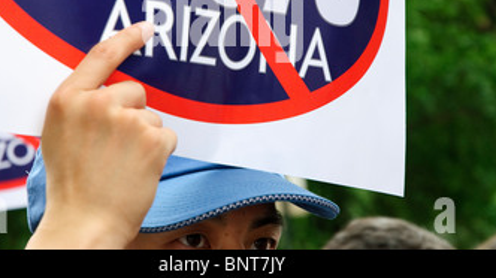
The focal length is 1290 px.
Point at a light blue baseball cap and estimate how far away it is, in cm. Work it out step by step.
Position in the image: (197, 195)
Endpoints: (27, 195), (335, 204)
Size in pixels = sqrt((335 - 27)^2 + (204 - 195)^2) = 308 px
Real size: about 23.0 cm
Distance from the camera = focal length * real size / size in pixels = 1290 * 23.0 / 308 = 96.3 cm
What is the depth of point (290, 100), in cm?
92.3
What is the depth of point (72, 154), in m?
0.737
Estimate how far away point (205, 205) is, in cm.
94.8
